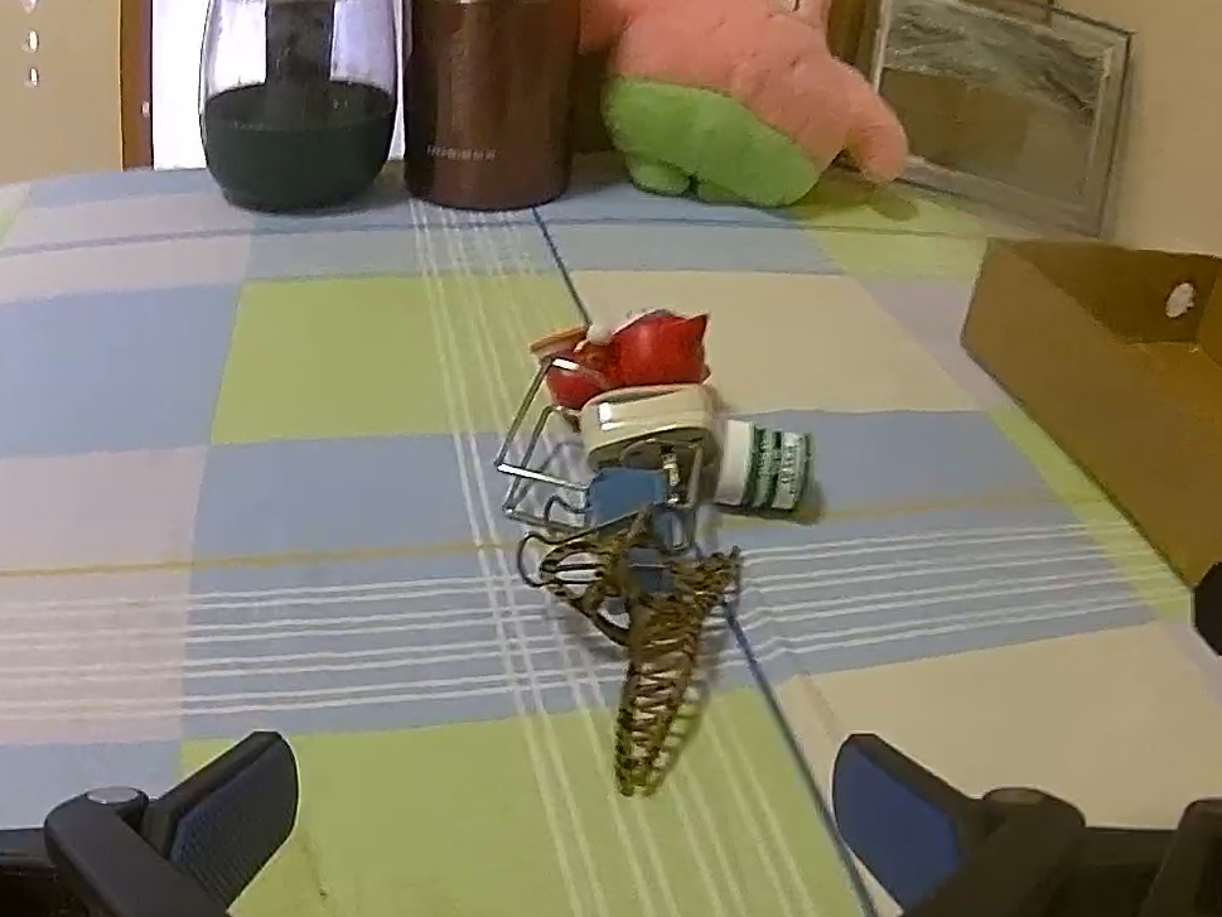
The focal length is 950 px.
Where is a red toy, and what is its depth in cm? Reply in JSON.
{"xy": [652, 350], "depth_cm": 36.9}
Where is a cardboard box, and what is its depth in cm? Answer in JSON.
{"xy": [1149, 332], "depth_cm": 49.9}
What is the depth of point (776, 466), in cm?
33.4
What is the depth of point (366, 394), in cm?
39.3
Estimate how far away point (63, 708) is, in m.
0.25
